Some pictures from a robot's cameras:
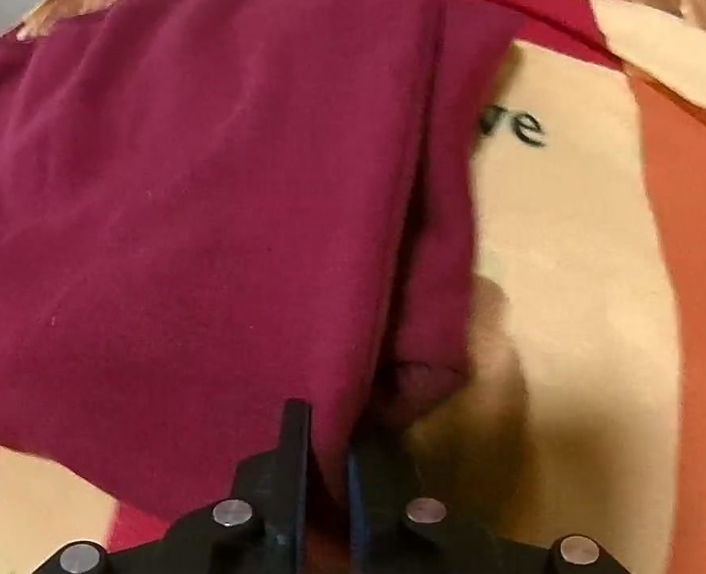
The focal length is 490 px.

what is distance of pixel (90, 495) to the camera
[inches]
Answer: ~5.9 in
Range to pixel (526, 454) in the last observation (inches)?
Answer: ~5.3 in
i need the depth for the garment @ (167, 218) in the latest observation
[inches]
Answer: ~6.0 in
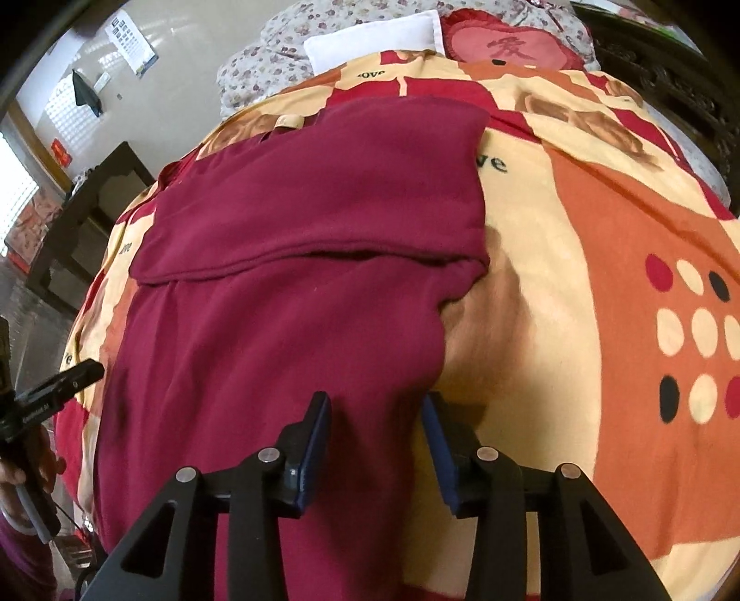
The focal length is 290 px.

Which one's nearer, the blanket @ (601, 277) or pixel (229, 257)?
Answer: The blanket @ (601, 277)
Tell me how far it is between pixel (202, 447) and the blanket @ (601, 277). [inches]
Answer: ~11.5 in
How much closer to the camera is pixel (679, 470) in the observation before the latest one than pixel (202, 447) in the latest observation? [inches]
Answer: 1.1 in
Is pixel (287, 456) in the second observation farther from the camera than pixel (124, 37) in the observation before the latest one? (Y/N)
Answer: N
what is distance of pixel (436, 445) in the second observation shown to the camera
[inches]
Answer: ~3.6 in
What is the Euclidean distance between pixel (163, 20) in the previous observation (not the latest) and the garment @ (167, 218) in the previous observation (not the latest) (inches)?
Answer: ~4.8 in
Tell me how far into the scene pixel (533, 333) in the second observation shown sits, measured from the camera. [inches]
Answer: ~5.5 in
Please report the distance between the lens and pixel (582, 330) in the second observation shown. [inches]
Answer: ~5.3 in
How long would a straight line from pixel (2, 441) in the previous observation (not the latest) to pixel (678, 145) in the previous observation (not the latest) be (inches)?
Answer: ~12.5 in
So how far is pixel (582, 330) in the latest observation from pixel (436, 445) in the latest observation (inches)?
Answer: ~4.6 in
